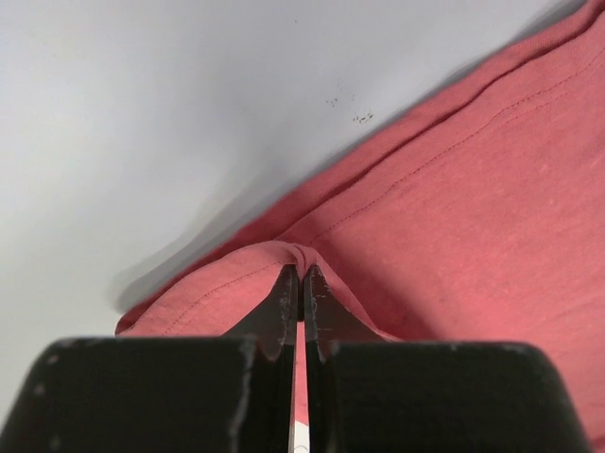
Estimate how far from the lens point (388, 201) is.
17.2 cm
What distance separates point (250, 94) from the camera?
13.9 cm
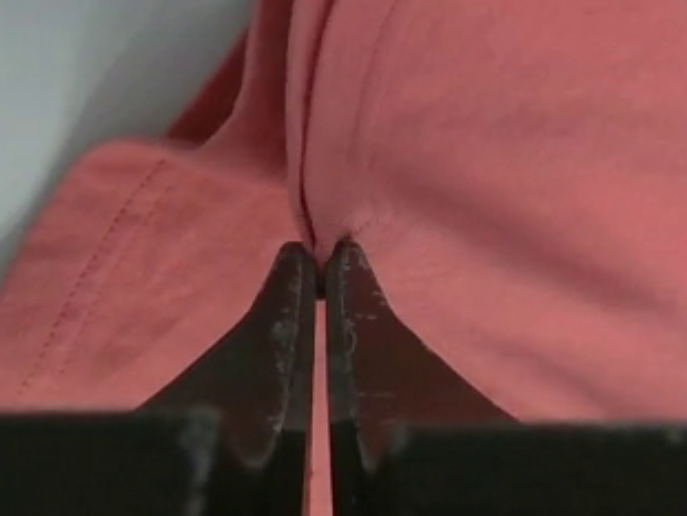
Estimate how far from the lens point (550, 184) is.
21.8 cm
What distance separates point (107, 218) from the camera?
17.3 cm
